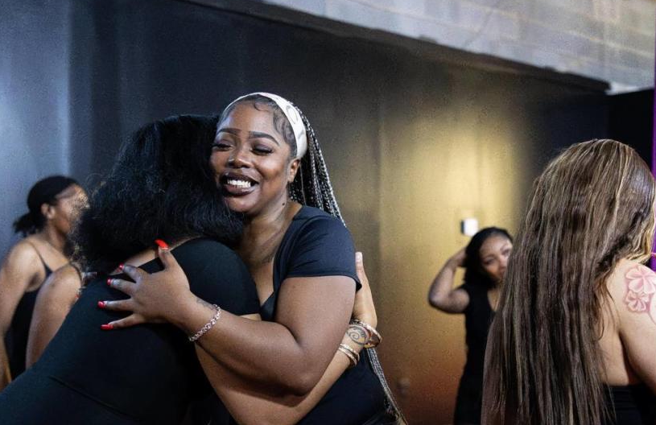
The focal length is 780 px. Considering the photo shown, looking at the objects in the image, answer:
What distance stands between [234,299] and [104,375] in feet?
0.85

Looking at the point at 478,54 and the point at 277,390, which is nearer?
the point at 277,390

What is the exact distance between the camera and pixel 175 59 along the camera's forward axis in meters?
4.06

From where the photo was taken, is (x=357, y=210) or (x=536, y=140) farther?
(x=536, y=140)

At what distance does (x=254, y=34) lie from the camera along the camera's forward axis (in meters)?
4.42

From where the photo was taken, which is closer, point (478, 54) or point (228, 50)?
point (228, 50)

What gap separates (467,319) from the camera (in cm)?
357

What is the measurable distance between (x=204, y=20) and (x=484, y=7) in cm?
263

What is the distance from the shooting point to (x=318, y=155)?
1.95m

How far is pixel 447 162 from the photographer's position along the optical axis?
5.66 m

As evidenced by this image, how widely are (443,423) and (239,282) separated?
450cm

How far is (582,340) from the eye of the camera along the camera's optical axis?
1498 millimetres

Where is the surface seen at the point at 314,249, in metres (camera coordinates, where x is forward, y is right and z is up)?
(1.57, -0.03, -0.08)

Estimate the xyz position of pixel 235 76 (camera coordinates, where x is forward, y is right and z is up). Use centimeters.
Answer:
(431, -51, 75)

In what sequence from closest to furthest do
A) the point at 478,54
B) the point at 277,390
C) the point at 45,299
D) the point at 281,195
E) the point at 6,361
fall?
the point at 277,390
the point at 281,195
the point at 45,299
the point at 6,361
the point at 478,54

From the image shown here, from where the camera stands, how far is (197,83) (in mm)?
4142

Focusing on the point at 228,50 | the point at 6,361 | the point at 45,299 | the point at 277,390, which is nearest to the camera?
the point at 277,390

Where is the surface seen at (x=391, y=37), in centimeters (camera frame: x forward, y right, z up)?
(524, 42, 117)

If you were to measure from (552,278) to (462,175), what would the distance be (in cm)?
429

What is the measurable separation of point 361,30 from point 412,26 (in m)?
0.54

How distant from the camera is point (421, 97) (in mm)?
5432

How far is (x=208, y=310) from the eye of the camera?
135cm

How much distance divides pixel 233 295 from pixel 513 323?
23.7 inches
